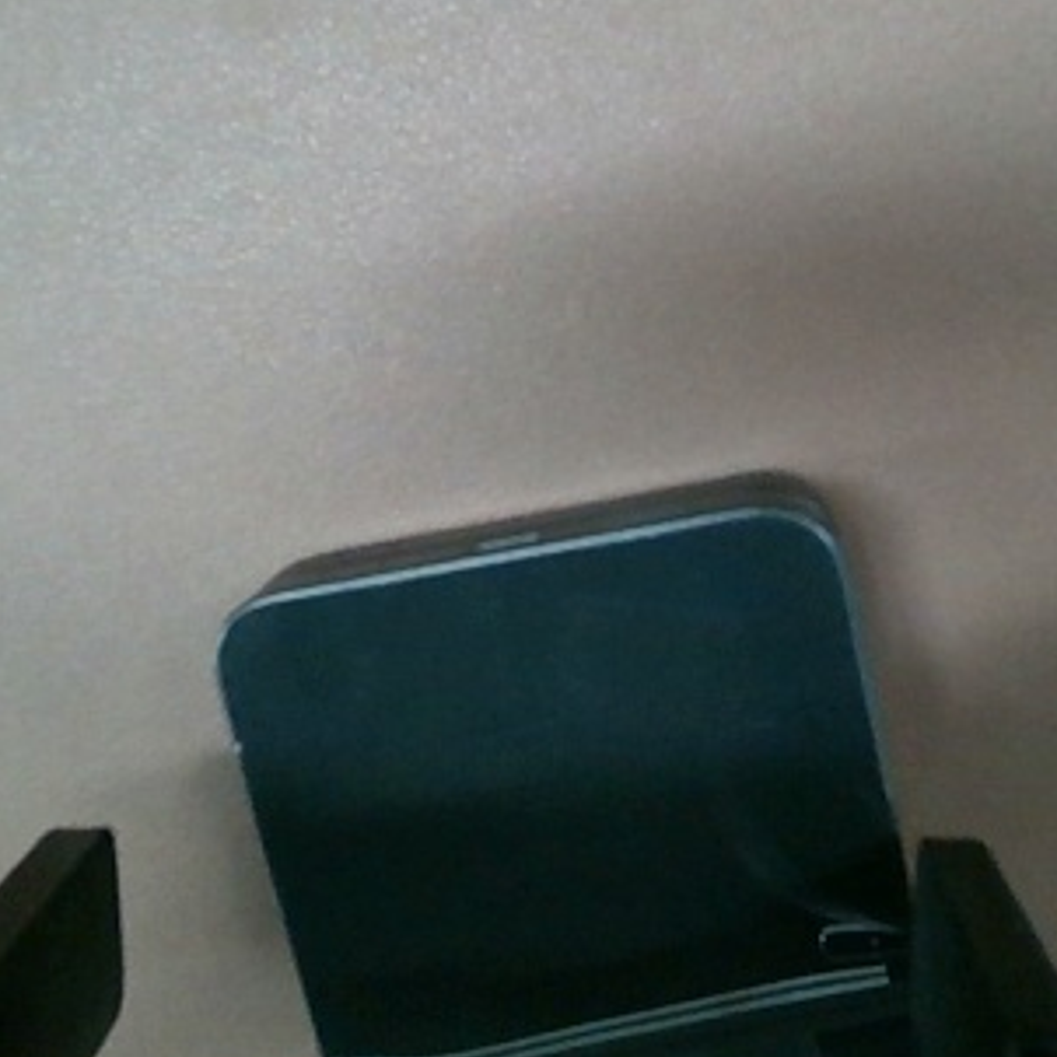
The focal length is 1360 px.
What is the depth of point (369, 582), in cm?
15.1
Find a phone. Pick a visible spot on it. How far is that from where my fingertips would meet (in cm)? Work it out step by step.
Where the fingertips would meet: pixel (528, 873), depth ~ 16.4 cm
Phone: pixel (565, 778), depth ~ 15.2 cm
Ahead = object depth - fingertip depth = 15.2 - 16.4 = -1.2 cm
Right of the fingertips ~ 0.5 cm
Down from the fingertips ~ -1.5 cm
Straight-line distance = sqrt(ahead**2 + right**2 + down**2) = sqrt((-1.2)**2 + 0.5**2 + (-1.5)**2) = 2.0 cm
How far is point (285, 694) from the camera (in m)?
0.154
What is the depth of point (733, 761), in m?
0.149
